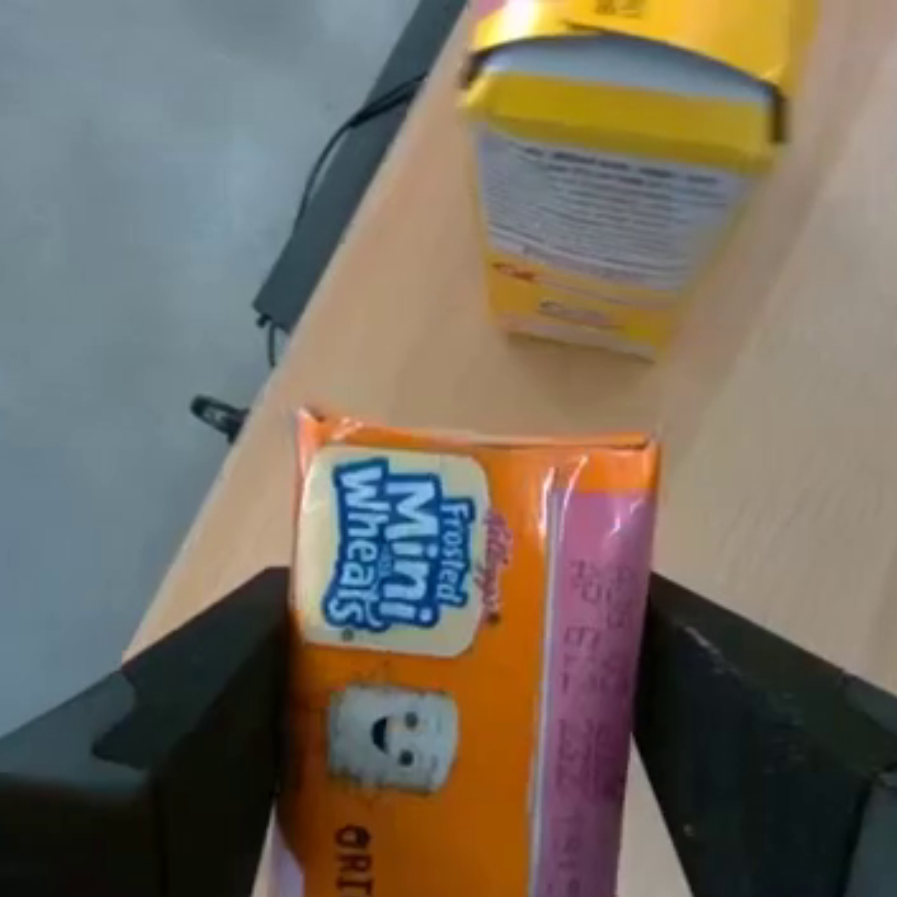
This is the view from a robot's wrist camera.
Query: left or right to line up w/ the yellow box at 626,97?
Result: right
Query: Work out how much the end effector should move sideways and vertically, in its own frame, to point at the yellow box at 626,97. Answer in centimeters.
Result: right by 1.7, up by 6.3
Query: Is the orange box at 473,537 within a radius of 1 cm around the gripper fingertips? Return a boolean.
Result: False
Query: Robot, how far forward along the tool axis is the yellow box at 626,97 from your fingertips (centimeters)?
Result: 0.7
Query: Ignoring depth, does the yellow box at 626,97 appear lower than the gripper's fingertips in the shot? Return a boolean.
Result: False
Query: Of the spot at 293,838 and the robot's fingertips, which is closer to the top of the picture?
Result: The robot's fingertips
